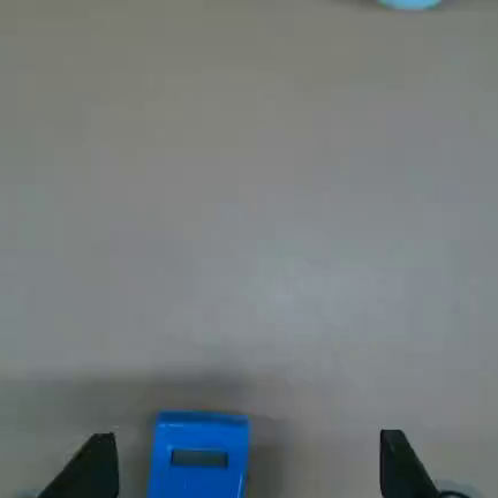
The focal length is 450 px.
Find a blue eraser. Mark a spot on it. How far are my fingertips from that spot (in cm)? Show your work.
Where the fingertips would meet: at (252, 435), depth: about 15.6 cm
Blue eraser: at (200, 449), depth: about 24.2 cm
Ahead = object depth - fingertip depth = 24.2 - 15.6 = 8.6 cm
Right of the fingertips: about -3.3 cm
Down from the fingertips: about 3.8 cm
Total distance = sqrt(ahead^2 + right^2 + down^2) = sqrt(8.6^2 + (-3.3)^2 + 3.8^2) = 10.0 cm
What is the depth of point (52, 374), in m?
0.269
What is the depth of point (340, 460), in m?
0.274
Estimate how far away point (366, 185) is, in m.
0.297
